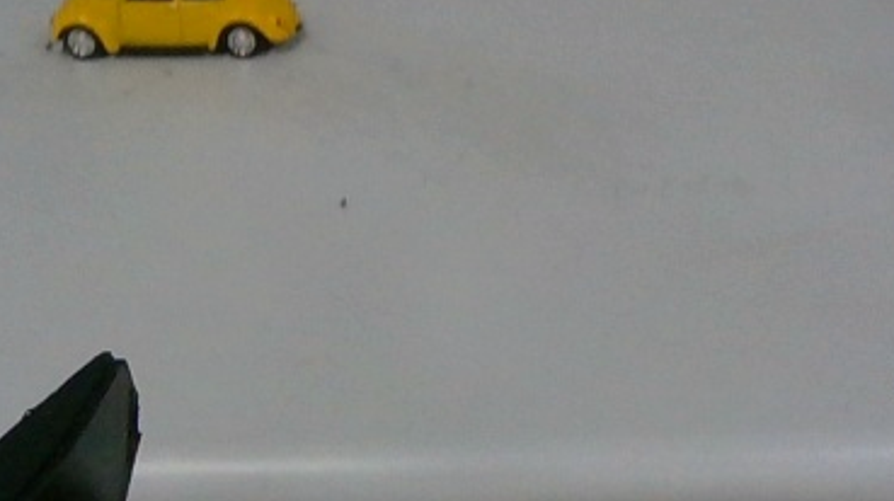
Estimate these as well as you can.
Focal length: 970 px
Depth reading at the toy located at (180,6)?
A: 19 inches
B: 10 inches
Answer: A
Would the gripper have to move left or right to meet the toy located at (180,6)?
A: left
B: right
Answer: A
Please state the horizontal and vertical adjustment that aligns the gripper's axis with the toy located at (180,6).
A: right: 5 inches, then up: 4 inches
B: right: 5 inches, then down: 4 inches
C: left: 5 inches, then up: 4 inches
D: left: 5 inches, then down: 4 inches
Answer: D
